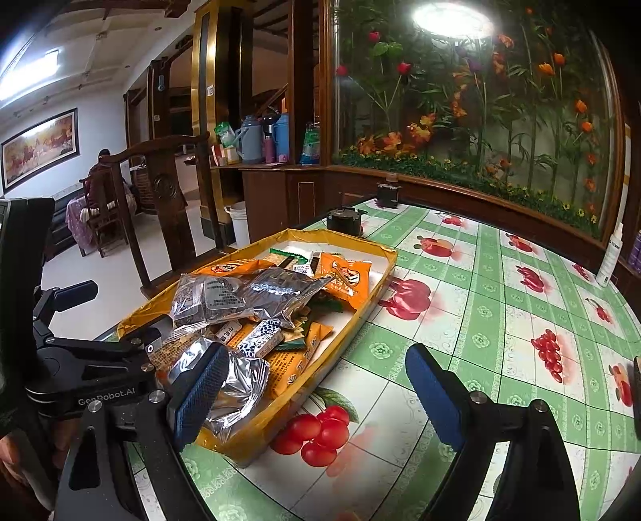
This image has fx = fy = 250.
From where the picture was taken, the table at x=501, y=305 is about 27.2 cm away.
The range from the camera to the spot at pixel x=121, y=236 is 243.5 cm.
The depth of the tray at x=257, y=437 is 11.9 cm.
